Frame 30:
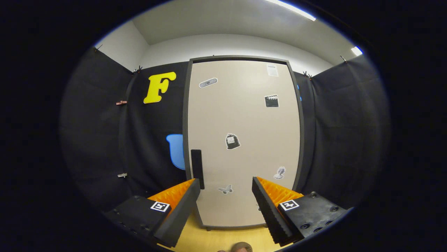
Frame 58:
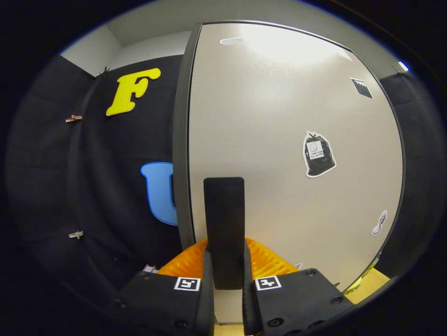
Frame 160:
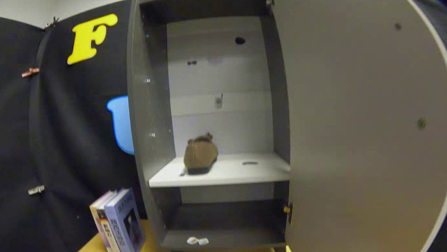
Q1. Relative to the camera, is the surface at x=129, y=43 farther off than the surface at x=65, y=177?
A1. No

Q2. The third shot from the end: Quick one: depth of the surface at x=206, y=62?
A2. 0.386 meters

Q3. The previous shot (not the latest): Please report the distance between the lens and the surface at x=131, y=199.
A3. 0.584 meters

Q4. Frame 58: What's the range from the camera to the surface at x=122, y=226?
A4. 0.562 meters

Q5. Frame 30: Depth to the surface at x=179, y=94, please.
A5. 0.804 meters

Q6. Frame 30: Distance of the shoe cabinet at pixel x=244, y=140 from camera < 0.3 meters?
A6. No

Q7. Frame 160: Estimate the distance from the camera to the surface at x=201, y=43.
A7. 0.728 meters

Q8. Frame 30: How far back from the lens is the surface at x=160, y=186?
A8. 0.720 meters

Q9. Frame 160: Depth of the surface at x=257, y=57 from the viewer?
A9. 0.720 meters

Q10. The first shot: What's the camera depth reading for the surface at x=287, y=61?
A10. 0.383 meters

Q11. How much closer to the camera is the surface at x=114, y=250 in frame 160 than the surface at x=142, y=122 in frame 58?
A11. 0.120 meters

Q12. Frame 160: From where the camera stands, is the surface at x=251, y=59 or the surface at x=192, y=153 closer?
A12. The surface at x=192, y=153

